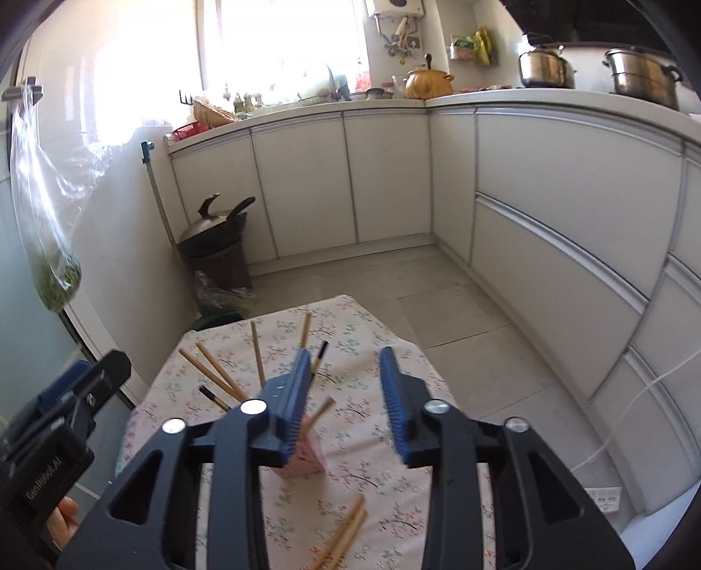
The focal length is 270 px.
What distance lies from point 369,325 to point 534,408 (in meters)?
0.538

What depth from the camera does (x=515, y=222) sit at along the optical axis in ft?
2.277

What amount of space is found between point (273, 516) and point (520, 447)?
362 millimetres

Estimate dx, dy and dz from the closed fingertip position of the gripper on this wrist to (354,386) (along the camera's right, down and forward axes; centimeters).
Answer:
(1.4, 12.8, 31.4)

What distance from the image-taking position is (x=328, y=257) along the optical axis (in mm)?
1362

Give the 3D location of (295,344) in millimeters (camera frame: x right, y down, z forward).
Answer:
(-102, 111, 534)

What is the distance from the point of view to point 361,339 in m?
0.522

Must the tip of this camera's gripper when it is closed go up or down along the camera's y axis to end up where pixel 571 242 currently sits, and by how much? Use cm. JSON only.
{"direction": "up", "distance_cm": 15.2}

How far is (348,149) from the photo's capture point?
42.22 inches

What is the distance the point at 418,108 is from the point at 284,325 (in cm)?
108.7

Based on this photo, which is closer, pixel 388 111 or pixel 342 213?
pixel 388 111

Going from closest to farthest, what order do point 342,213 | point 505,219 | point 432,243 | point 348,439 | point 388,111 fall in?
point 348,439, point 505,219, point 388,111, point 342,213, point 432,243

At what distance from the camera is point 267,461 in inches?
2.52

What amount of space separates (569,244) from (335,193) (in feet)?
3.180

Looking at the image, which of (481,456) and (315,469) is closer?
(481,456)

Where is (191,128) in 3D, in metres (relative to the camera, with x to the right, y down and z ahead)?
(-0.731, -0.762, 0.950)

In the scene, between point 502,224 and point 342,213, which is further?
point 342,213

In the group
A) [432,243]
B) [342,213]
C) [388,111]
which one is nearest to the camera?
[388,111]

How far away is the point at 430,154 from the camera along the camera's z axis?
112.6cm

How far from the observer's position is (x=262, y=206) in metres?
1.149

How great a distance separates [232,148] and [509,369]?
1.338 metres

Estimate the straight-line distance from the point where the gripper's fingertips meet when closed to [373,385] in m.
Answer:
0.340

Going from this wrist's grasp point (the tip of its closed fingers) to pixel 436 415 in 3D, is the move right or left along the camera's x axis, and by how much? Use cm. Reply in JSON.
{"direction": "right", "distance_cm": 2.6}

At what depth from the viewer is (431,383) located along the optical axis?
0.421 m

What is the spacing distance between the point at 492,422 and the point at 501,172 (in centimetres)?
73.3

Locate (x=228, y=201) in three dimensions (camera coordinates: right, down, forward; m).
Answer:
(-0.535, -0.403, 1.100)

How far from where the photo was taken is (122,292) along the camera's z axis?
0.592 metres
